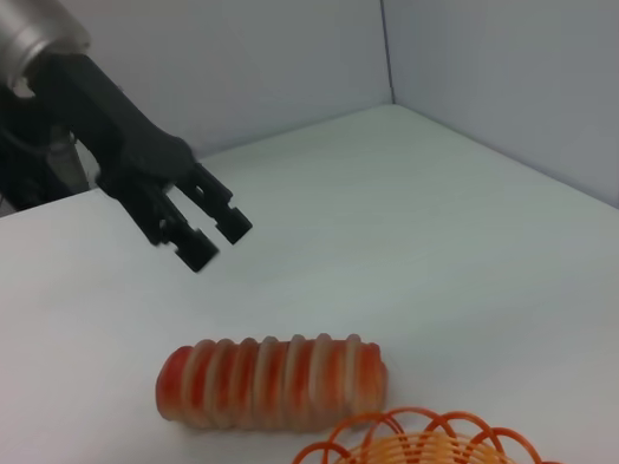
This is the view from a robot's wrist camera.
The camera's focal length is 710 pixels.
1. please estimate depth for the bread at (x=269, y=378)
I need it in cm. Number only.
43.5
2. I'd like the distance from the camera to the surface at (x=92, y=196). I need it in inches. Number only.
33.2
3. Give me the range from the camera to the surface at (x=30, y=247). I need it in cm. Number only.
75.1
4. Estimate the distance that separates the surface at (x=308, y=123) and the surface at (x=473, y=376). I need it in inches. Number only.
20.9
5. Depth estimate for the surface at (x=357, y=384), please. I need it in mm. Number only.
427
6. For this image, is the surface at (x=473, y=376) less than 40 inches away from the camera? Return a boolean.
True
